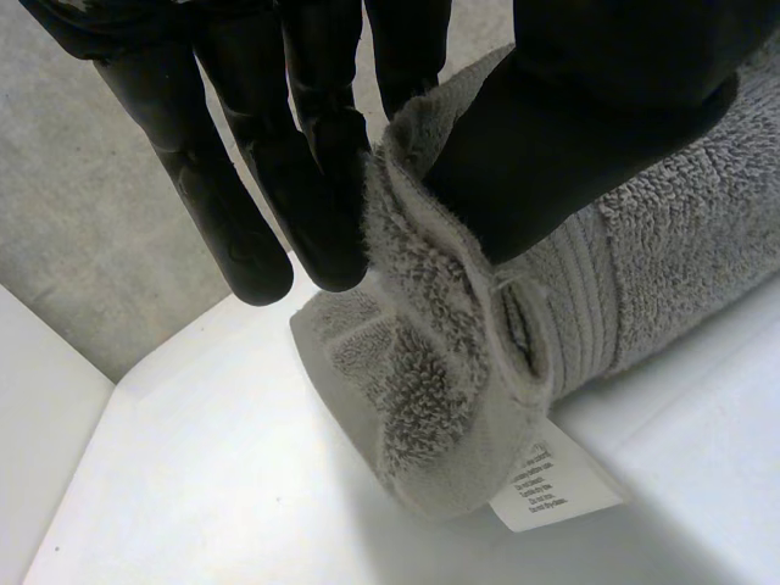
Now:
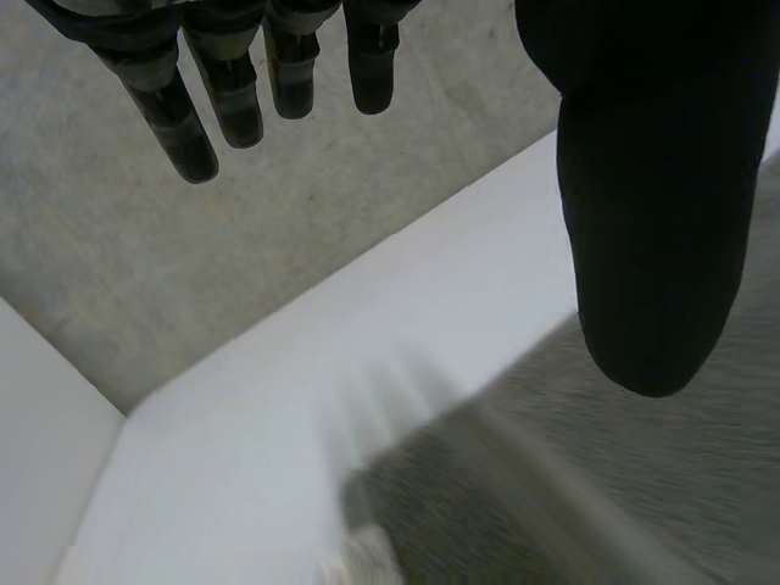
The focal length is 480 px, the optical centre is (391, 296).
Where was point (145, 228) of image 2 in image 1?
[121, 197]
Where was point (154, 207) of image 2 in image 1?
[129, 176]
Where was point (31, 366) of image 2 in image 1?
[17, 333]
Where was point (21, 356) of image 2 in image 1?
[6, 324]
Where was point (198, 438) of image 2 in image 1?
[181, 390]
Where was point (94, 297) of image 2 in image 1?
[75, 267]
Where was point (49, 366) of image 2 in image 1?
[35, 334]
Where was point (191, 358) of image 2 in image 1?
[175, 325]
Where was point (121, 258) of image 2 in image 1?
[99, 228]
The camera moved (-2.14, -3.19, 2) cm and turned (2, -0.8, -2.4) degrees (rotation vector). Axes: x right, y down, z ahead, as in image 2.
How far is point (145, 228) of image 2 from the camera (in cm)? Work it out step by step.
In image 1: (121, 197)
Lens distortion: small
Without the rotation = (121, 197) rotated by (-2, 0.8, 2.4) degrees = (136, 204)
Disparity in y = 204 - 228 = -24 px
Pixels from centre = 204 - 296 = -92 px
Depth = (focal length · move down - pixels from centre · move ahead) / disparity = (480 · (-3.19) - (-92) · 2) / (-24) = (-1531.2 - (-184)) / (-24) = -1347.2 / (-24) = 56.1 cm
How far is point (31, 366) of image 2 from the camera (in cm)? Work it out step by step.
In image 1: (17, 333)
Lens distortion: small
Without the rotation = (17, 333) rotated by (-2, 0.8, 2.4) degrees = (25, 334)
Disparity in y = 334 - 366 = -32 px
Pixels from centre = 334 - 296 = 38 px
Depth = (focal length · move down - pixels from centre · move ahead) / disparity = (480 · (-3.19) - 38 · 2) / (-32) = (-1531.2 - 76) / (-32) = -1607.2 / (-32) = 50.2 cm
